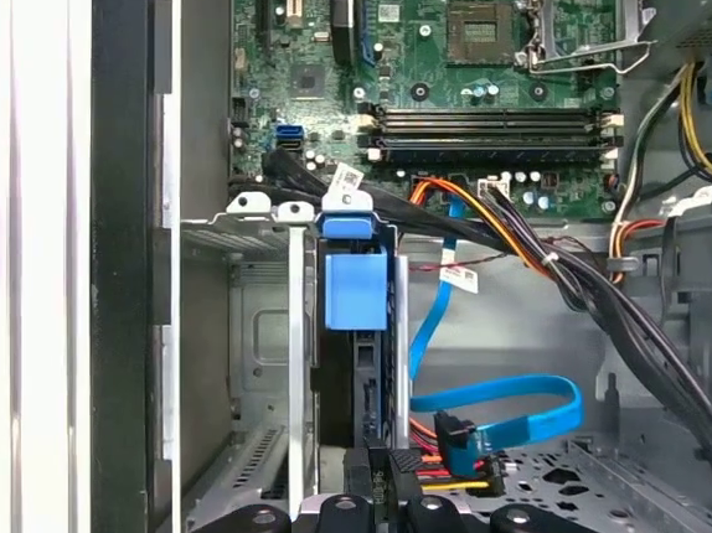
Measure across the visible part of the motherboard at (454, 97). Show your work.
Physical size ≈ 24.3 cm
Endpoints: (233, 95), (617, 99)
Size in the image = √((617 - 233)² + (99 - 95)²) = 384 px
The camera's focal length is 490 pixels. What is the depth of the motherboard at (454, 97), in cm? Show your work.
Depth = focal length × physical size / size in the image = 490 × 24.3 / 384 = 31.0 cm
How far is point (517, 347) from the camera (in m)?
0.328
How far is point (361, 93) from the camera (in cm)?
31.0
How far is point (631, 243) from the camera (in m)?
0.284
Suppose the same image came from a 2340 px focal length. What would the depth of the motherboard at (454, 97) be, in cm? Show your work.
Depth = focal length × physical size / size in the image = 2340 × 24.3 / 384 = 148.1 cm
